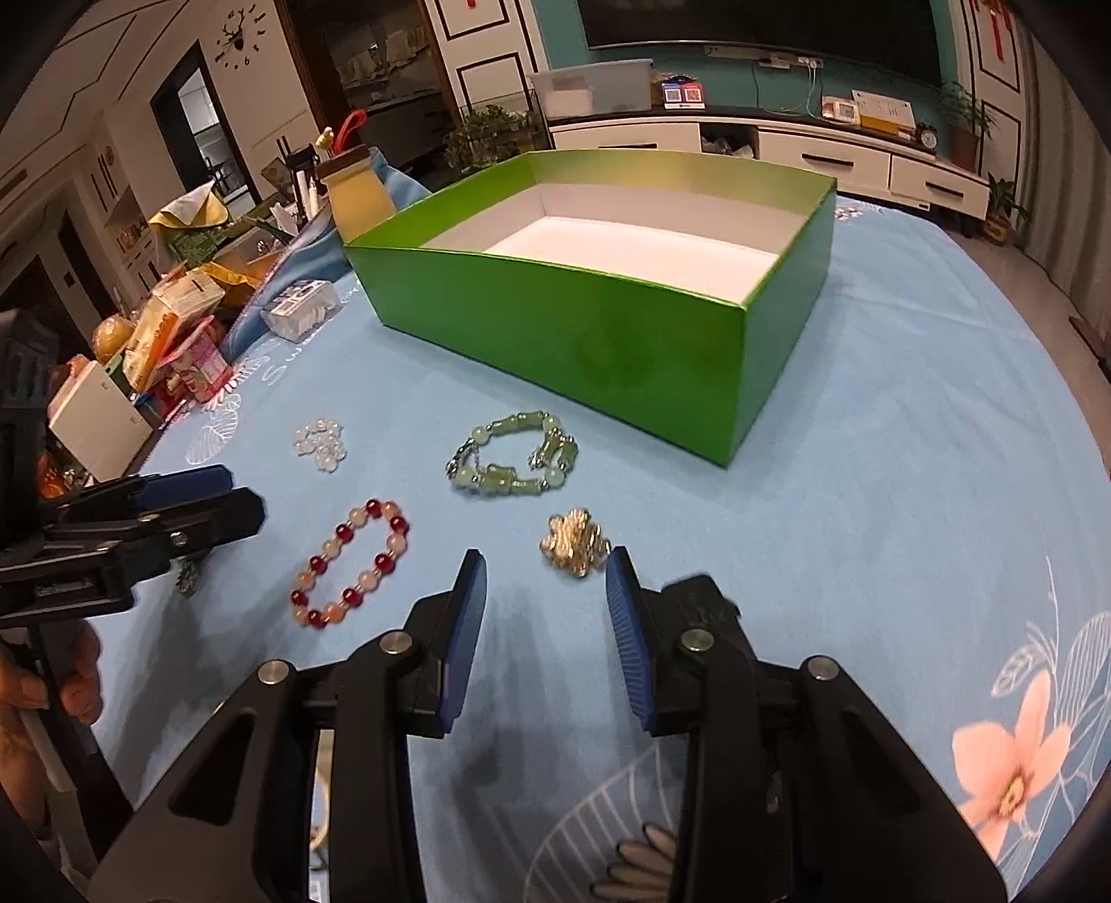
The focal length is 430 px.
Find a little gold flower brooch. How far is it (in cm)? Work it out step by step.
Pixel: (575, 542)
Edge pixels: (552, 516), (594, 570)
Apparent size = √((594 - 552)² + (570 - 516)²) = 68 px
True size ≈ 2.4 cm
Depth = focal length · true size / apparent size = 430 · 2.4 / 68 = 15.2 cm
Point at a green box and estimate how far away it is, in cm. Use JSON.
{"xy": [598, 348], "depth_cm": 16.1}
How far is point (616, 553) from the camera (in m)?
0.116
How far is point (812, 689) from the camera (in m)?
0.060
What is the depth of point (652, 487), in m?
0.162
